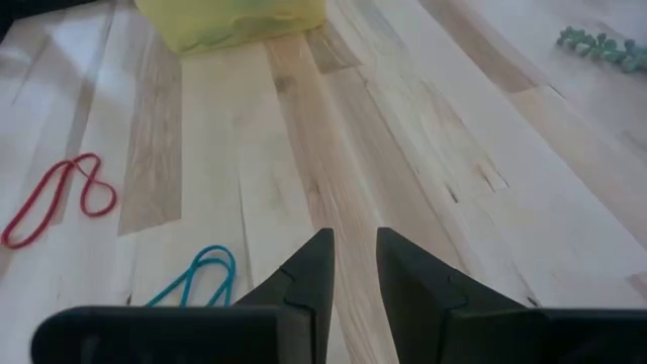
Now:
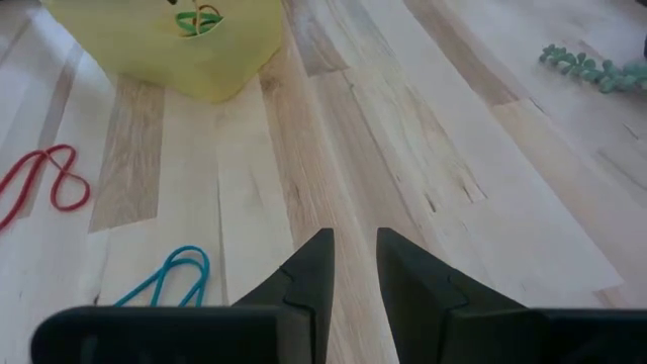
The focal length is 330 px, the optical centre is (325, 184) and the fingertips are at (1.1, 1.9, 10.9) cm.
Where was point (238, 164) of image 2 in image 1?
[257, 163]
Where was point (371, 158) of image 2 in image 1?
[389, 152]
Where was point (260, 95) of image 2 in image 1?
[275, 97]
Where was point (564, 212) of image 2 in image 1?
[590, 197]
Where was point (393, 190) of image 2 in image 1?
[413, 183]
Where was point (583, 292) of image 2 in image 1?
[616, 278]
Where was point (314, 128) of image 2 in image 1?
[331, 125]
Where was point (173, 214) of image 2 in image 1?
[197, 215]
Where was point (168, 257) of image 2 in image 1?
[195, 256]
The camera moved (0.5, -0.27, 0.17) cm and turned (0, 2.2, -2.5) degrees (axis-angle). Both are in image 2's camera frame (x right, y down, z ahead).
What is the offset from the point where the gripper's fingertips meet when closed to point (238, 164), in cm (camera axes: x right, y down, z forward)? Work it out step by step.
Match in image 1: (257, 163)
Lens distortion: small
Corrected for the turn = (257, 163) rotated by (0, -2.2, 2.5) degrees = (245, 160)
Parallax in x = 245 - 238 = 7 px, too small to triangulate
Depth by eye ~ 24.7 cm
Right of the camera = (x - centre x) * depth / focal length = (238 - 325) * 24.7 / 330 = -6.5 cm
Down from the camera = (y - centre y) * depth / focal length = (164 - 184) * 24.7 / 330 = -1.5 cm
From the fingertips = (right, down, depth) - fingertips = (-6.5, -1.5, 24.7) - (1.1, 1.9, 10.9) = (-7.6, -3.4, 13.8) cm
Between the fingers? no
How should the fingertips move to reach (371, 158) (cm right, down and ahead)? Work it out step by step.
Match in image 1: (389, 152)
Lens distortion: small
Corrected for the turn = (389, 152) rotated by (0, -2.2, 2.5) degrees = (377, 155)
Parallax in x = 377 - 371 = 6 px, too small to triangulate
Depth by eye ~ 24.4 cm
Right of the camera = (x - centre x) * depth / focal length = (371 - 325) * 24.4 / 330 = 3.4 cm
Down from the camera = (y - centre y) * depth / focal length = (158 - 184) * 24.4 / 330 = -1.9 cm
From the fingertips = (right, down, depth) - fingertips = (3.4, -1.9, 24.4) - (1.1, 1.9, 10.9) = (2.3, -3.8, 13.5) cm
Between the fingers? no
